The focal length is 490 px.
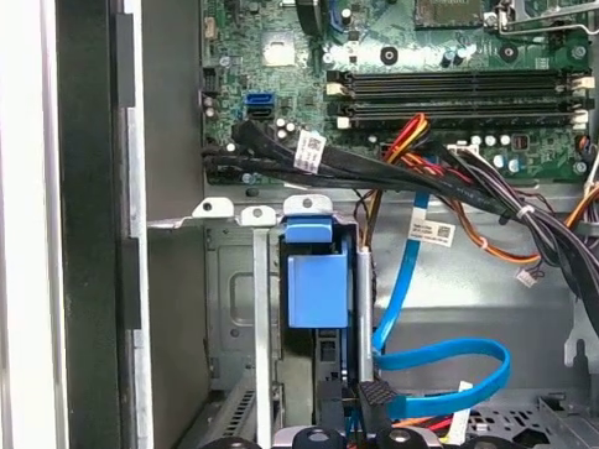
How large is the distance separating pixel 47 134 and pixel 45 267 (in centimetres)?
9.4

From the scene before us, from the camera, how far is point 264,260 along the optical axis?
0.590 ft

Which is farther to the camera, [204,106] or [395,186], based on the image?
[204,106]

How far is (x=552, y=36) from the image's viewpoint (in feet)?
0.96

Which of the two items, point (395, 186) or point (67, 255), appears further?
point (395, 186)

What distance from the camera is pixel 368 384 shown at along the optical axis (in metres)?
0.16

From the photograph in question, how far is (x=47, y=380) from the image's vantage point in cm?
35.5

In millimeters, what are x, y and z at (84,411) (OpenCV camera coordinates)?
(-72, 63, 168)

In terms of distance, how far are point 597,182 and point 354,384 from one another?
0.20m

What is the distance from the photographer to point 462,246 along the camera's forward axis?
324 mm

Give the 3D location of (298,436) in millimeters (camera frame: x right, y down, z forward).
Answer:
(0, 50, 117)

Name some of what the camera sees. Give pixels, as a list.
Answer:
- blue data cable [446, 350]

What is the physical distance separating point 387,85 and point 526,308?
0.17m

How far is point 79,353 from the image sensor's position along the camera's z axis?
6.58 inches

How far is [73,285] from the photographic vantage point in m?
0.17

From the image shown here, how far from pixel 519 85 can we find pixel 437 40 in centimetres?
5.8

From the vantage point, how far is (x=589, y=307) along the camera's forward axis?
0.21m

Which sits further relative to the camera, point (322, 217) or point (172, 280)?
point (172, 280)
